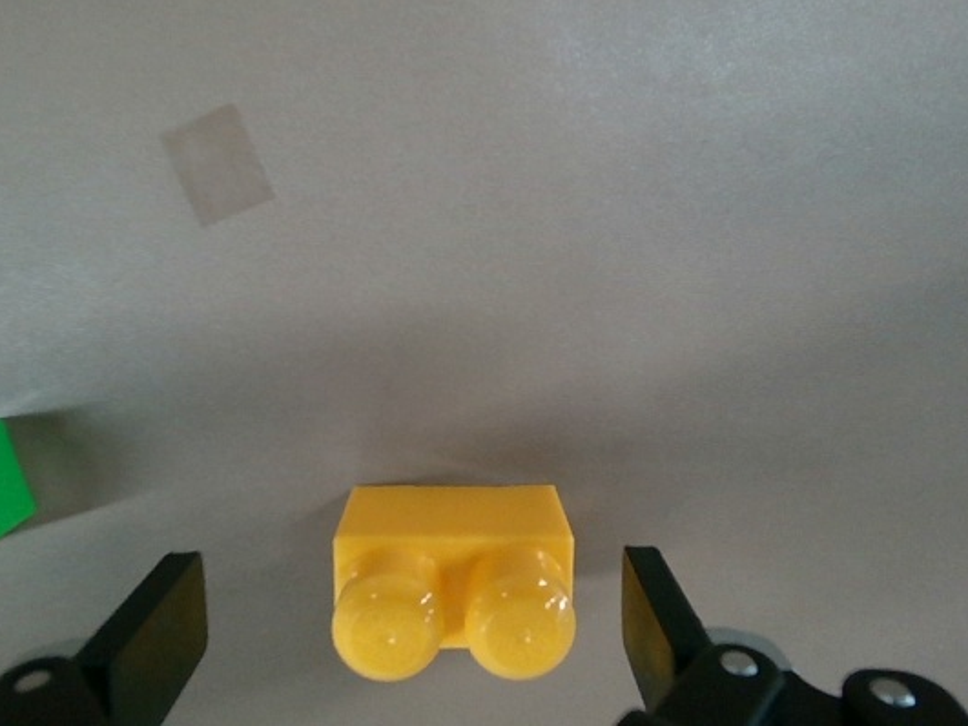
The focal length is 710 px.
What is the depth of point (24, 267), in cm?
20.6
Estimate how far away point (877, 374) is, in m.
0.218
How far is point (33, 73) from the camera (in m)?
0.202
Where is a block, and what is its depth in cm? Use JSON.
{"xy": [442, 566], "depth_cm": 18.3}
